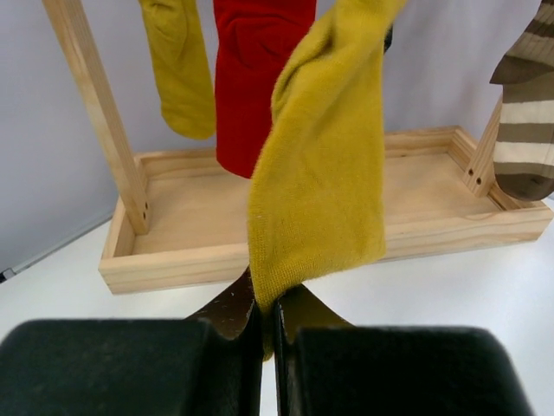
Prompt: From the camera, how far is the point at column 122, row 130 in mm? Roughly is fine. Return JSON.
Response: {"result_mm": 402}

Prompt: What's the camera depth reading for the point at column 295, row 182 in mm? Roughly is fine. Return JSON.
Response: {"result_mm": 103}

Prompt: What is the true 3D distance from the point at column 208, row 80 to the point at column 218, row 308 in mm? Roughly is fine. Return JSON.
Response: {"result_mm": 348}

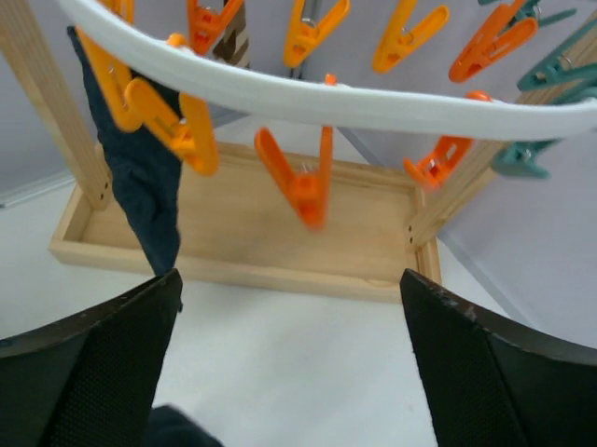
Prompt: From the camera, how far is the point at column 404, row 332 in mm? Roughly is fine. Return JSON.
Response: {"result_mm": 566}

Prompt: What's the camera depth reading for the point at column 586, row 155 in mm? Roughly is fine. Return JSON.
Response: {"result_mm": 446}

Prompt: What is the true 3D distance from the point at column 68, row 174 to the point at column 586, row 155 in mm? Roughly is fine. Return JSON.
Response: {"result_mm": 770}

